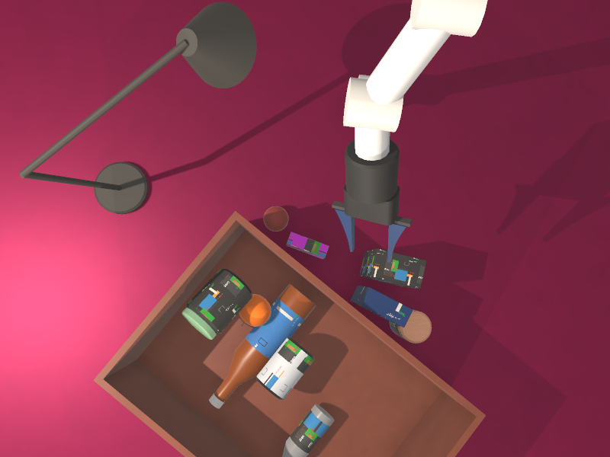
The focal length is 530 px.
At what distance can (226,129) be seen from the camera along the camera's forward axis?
4.033 ft

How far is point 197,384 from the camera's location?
1176 millimetres

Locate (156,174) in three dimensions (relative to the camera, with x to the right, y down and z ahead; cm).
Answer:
(-34.0, -12.5, 121.5)

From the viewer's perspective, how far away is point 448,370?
120.1 cm

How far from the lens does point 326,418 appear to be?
1128mm

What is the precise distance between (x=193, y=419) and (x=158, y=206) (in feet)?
1.55

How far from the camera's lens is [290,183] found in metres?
1.22

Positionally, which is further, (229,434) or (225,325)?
(229,434)

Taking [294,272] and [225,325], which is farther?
[294,272]

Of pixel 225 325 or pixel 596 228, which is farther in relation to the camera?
pixel 596 228

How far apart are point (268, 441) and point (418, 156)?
731mm

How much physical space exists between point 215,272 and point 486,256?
24.53 inches

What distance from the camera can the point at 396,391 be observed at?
119.0 centimetres

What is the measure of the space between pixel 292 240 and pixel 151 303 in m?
0.35

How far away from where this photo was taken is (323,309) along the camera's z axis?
3.935ft

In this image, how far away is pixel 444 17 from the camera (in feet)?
1.76

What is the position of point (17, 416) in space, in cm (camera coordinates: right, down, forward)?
(-62.8, 41.1, 116.0)
